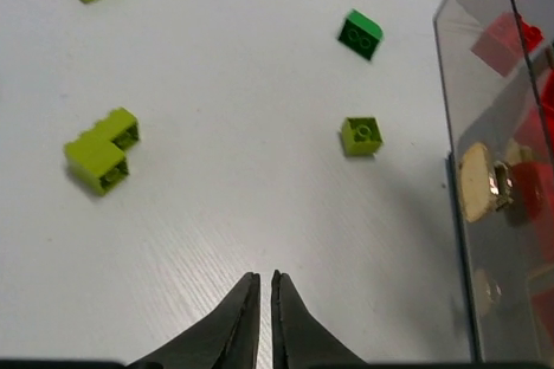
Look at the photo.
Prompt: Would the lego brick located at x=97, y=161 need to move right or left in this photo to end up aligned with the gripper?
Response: Right

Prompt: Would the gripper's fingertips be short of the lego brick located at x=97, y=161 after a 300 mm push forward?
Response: No

